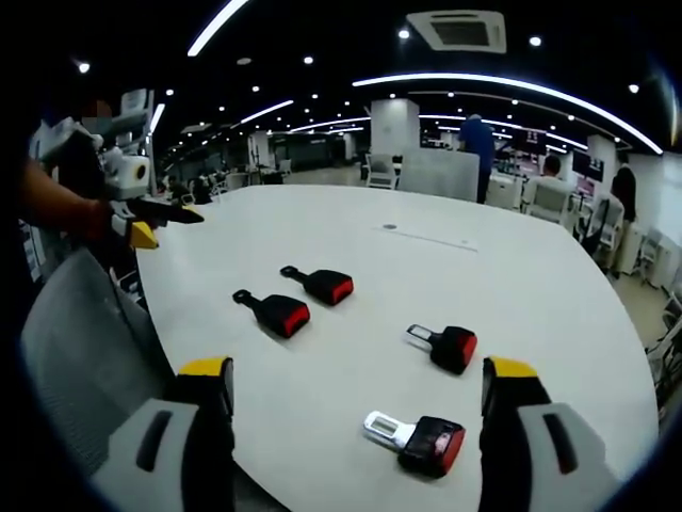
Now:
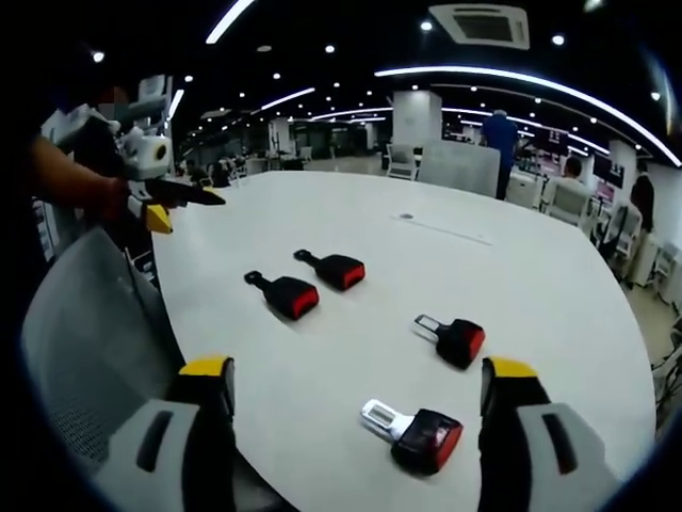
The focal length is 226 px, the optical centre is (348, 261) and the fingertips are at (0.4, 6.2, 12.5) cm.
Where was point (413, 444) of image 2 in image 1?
[418, 451]
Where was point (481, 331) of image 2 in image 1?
[473, 336]
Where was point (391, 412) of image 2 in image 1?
[394, 422]
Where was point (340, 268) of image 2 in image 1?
[328, 283]
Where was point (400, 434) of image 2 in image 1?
[404, 443]
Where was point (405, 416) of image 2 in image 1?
[407, 425]
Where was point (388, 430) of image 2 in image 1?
[392, 439]
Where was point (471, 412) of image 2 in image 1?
[472, 415]
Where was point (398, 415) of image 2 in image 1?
[400, 424]
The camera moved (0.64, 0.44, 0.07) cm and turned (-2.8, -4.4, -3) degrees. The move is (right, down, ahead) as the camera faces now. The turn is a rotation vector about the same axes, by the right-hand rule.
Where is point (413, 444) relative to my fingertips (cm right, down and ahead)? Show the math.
Same point in image 1: (418, 451)
Lens distortion: noticeable, but triangulation still works here
Without the rotation = (418, 451) rotated by (2.8, 4.4, 3) degrees = (425, 441)
Parallax in x = 425 - 413 = 12 px
Pixels from centre = 425 - 348 = 77 px
Depth = (focal length * move right - pixels from centre * move ahead) / parallax = (226 * 0.64 - 77 * 0.07) / 12 = (144.64 - 5.39) / 12 = 139.25 / 12 = 11.6 cm
Right of the camera: about 4.6 cm
Down from the camera: about 13.0 cm
From the fingertips = (right, down, depth) - fingertips = (4.6, 13.0, 11.6) - (0.4, 6.2, 12.5) = (4.2, 6.8, -0.9) cm
Between the fingers? no
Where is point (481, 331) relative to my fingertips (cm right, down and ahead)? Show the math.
Same point in image 1: (473, 336)
Lens distortion: too large to triangulate
Depth: about 21.2 cm
Right of the camera: about 14.8 cm
Down from the camera: about 7.8 cm
From the fingertips = (right, down, depth) - fingertips = (14.8, 7.8, 21.2) - (0.4, 6.2, 12.5) = (14.4, 1.6, 8.7) cm
Between the fingers? no
